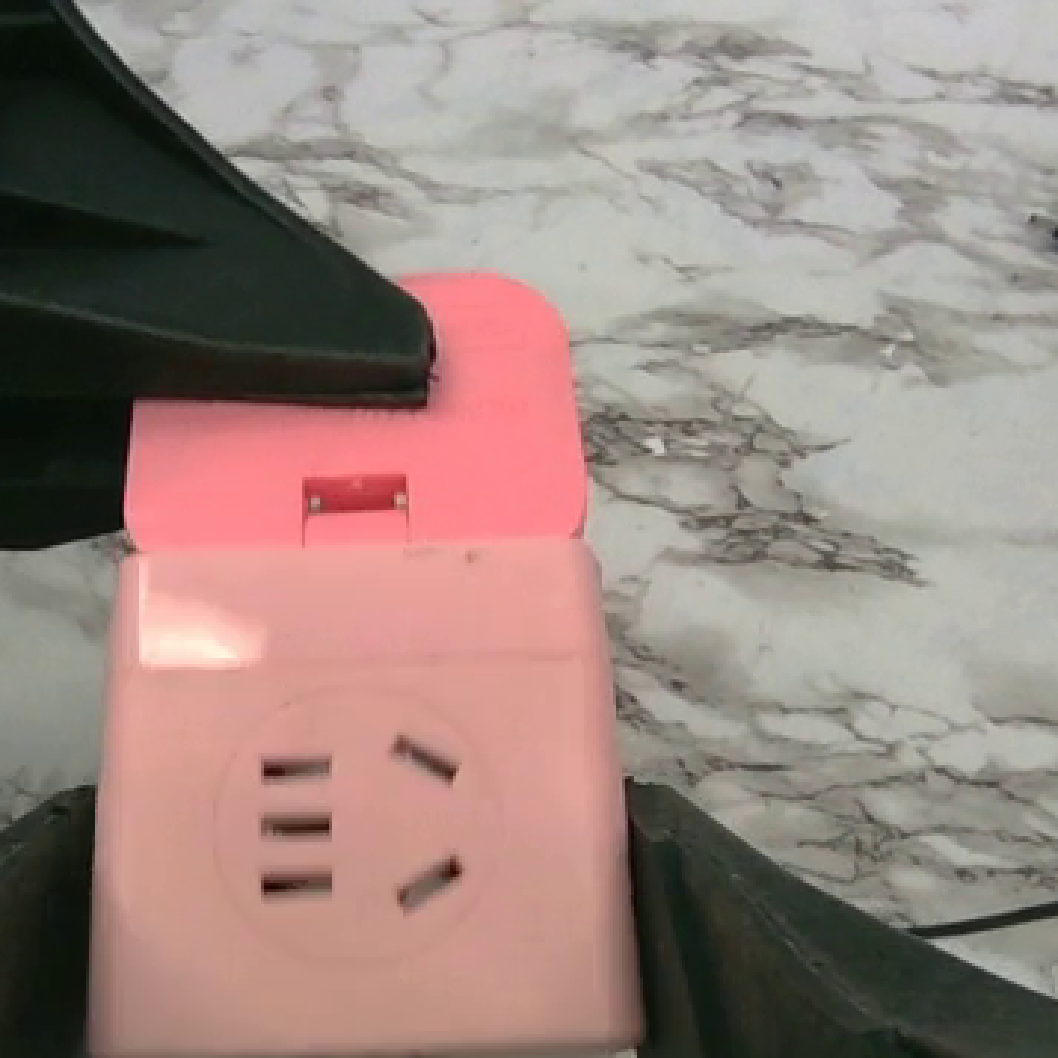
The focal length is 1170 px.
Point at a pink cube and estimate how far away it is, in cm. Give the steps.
Position in the image: (363, 822)
Edge pixels: (106, 683), (610, 660)
Size in pixels = sqrt((610 - 106)**2 + (683 - 660)**2) = 505 px
Physical size ~ 5.8 cm
Distance = focal length * physical size / size in pixels = 1170 * 5.8 / 505 = 13.4 cm
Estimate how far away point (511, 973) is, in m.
0.124
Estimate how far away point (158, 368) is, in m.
0.162
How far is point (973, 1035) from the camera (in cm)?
7.1
